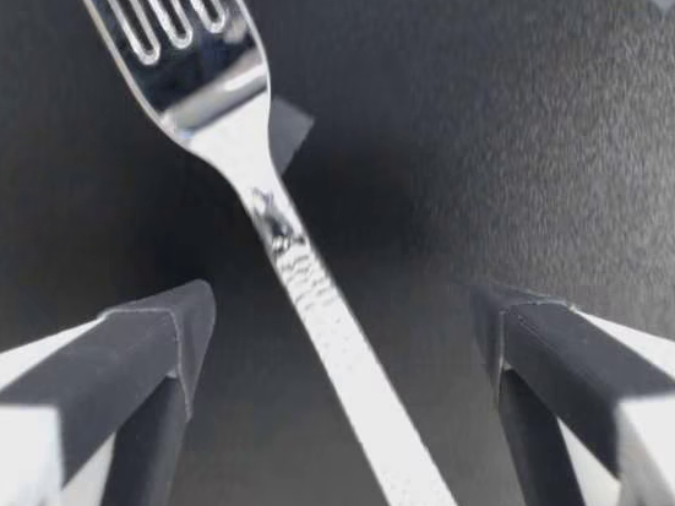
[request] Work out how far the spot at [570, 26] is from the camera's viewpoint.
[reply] 0.162m
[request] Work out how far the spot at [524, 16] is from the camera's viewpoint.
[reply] 0.159m
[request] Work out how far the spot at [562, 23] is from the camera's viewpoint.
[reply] 0.161m
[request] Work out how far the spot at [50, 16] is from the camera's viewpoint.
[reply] 0.143m
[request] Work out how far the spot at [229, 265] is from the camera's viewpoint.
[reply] 0.165m
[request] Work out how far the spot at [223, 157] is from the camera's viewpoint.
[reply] 0.155m
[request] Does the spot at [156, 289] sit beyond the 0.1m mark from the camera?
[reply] Yes
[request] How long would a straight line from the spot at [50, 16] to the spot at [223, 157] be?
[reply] 0.040m
